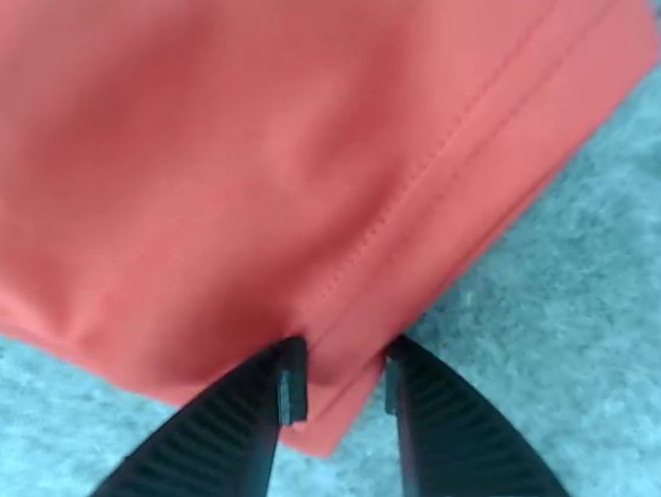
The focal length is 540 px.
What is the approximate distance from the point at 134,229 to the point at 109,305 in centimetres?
1.8

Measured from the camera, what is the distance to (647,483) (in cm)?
14.2

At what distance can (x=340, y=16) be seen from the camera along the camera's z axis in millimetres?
96

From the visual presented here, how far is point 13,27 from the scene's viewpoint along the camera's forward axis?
9.4cm

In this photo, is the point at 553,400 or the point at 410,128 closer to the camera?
the point at 410,128

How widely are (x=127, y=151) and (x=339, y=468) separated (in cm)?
9.2

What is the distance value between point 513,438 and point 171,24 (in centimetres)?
9.3

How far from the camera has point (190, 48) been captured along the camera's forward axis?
0.321 feet

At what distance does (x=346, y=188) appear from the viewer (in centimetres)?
10.7

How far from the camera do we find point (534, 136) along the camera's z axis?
0.333 feet

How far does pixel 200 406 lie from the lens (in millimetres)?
101

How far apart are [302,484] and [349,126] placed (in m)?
0.09

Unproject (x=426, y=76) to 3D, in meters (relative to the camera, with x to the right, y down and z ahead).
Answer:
(0.017, -0.031, 0.100)

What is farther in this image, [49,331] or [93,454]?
[93,454]

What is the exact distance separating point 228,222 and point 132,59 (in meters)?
0.03

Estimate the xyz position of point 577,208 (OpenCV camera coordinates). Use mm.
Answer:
(51, -8, 111)

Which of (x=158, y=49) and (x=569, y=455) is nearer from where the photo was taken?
(x=158, y=49)

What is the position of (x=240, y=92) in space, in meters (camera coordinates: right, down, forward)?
(-0.016, -0.029, 0.101)

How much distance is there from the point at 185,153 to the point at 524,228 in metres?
0.07

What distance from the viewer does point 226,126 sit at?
10.3cm

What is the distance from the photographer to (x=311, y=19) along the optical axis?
0.10m
